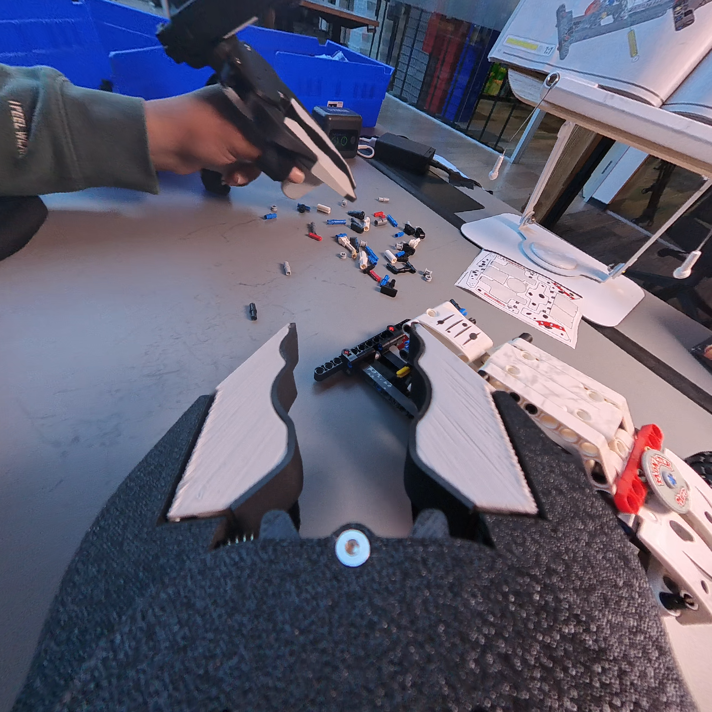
Please tell me the depth of point (586, 211) as seen from the camera. 2.9 metres
Range to point (541, 198)? 2.2 metres
Assess if point (684, 96) is at a larger distance from the camera than point (445, 74). (yes/no) no
From where the camera sits, does point (600, 188) lie nearer than point (260, 500)? (yes/no) no
In this picture, how far from the camera is point (82, 221)? 0.3 metres
